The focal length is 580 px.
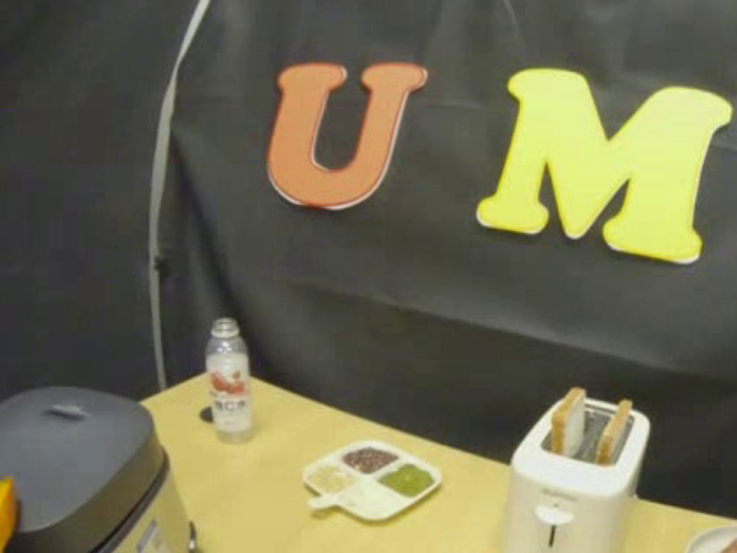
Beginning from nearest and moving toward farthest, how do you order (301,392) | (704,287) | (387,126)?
(704,287)
(387,126)
(301,392)

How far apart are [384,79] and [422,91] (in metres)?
0.085

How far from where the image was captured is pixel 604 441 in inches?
21.24

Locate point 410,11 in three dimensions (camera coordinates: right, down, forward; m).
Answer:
(0.015, -0.547, 0.955)

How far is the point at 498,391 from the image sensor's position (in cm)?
89.2

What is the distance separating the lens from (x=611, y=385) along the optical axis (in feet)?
2.588

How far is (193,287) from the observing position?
1.208 meters

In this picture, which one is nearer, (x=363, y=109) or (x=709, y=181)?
(x=709, y=181)

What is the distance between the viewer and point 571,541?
49.1 cm

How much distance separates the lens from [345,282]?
1.024 meters

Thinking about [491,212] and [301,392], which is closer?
[491,212]

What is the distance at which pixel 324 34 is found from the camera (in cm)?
103.8

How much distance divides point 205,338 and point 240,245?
244 millimetres

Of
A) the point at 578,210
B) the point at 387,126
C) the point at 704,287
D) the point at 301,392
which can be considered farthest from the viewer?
the point at 301,392

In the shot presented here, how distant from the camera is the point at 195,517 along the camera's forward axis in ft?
2.190

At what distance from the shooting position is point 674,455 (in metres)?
0.734

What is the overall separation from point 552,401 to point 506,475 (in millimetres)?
161

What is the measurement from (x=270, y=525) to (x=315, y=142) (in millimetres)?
716

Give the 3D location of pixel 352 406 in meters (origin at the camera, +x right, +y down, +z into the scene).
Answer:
(-0.038, 0.265, 1.042)

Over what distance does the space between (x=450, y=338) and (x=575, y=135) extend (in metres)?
0.422

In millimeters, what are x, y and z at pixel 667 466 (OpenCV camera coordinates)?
(448, 338, 741)

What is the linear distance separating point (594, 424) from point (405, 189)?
1.804 feet

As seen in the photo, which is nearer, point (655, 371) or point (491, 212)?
point (655, 371)
